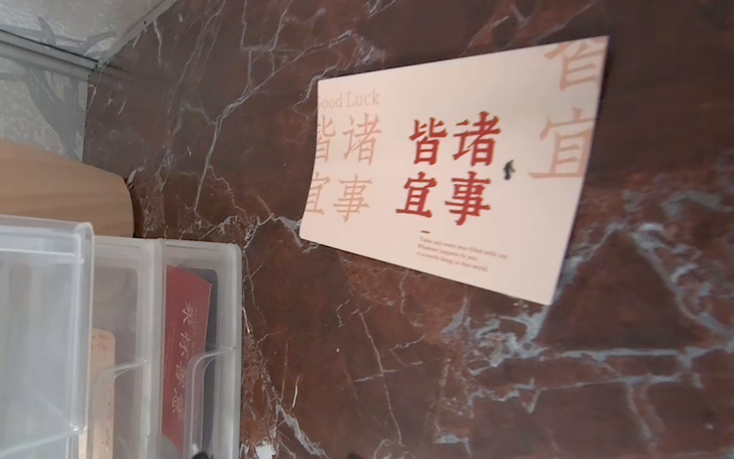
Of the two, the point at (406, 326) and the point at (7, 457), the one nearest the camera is the point at (7, 457).
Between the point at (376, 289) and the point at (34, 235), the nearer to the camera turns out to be the point at (34, 235).
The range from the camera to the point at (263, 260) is 0.29 m.
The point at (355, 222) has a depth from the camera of 0.24 m.
